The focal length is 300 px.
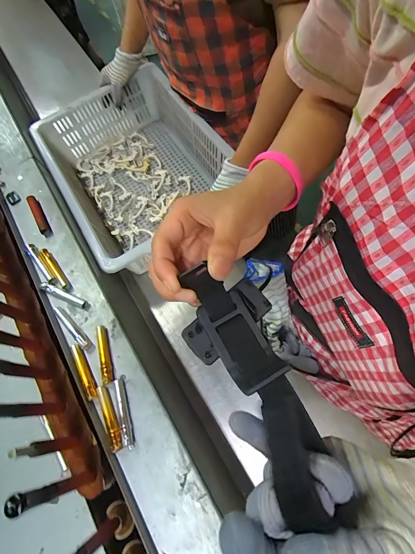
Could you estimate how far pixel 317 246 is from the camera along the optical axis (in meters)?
0.301

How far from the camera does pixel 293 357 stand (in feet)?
1.318

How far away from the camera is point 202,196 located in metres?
0.248

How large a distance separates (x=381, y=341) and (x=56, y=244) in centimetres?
53.5

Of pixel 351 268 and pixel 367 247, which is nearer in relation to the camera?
pixel 367 247

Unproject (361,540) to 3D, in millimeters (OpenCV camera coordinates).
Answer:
(74, 126, 147)

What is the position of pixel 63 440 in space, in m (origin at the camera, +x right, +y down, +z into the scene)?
(-0.179, 0.202, 0.379)

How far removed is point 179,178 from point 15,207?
1.249 ft

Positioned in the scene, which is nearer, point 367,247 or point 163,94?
point 367,247

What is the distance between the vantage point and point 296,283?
0.376 m

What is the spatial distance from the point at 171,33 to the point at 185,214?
48.4 centimetres

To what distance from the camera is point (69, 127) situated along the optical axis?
0.780 m

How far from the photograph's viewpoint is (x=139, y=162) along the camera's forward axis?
32.06 inches

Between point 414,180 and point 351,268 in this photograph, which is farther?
point 351,268

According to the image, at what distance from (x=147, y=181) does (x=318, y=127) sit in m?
0.555

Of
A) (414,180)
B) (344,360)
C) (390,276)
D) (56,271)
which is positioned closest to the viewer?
(414,180)

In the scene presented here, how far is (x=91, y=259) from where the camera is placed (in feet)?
1.854

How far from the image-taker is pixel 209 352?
230 millimetres

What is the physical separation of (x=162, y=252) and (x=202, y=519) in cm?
36.3

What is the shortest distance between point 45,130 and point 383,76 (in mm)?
781

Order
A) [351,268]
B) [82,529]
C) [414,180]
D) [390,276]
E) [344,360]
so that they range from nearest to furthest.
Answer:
[414,180] → [390,276] → [351,268] → [344,360] → [82,529]

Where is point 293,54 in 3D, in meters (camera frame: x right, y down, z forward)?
(0.083, -0.215, 0.294)

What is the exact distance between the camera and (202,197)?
24.9 cm
